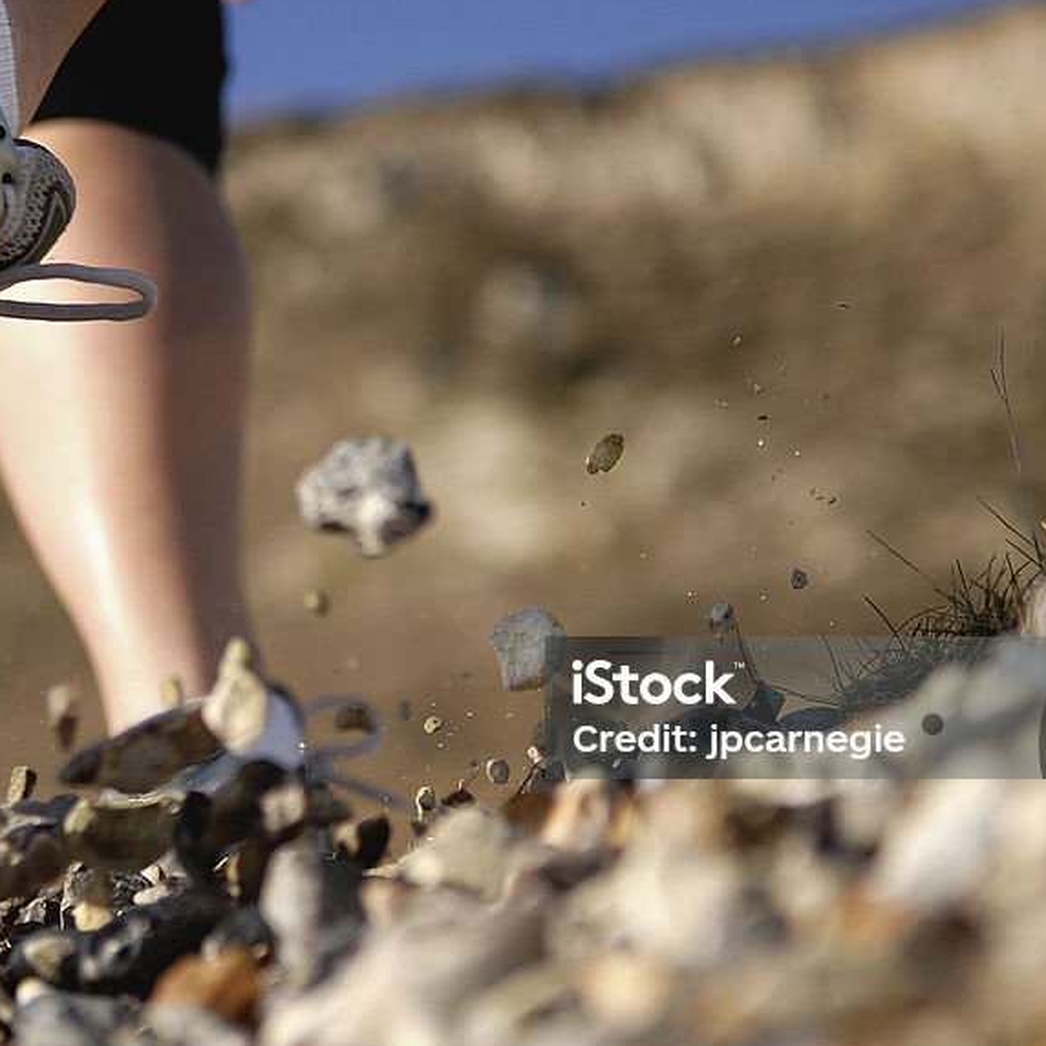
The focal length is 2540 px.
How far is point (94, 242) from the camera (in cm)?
112.2
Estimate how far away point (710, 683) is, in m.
0.89
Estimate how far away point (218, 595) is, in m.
1.11
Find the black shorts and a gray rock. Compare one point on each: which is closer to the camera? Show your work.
Black shorts: pixel (154, 50), depth ~ 117.3 cm
Gray rock: pixel (143, 752), depth ~ 83.2 cm
Comparison: 83.2 < 117.3
Closer to the camera: gray rock
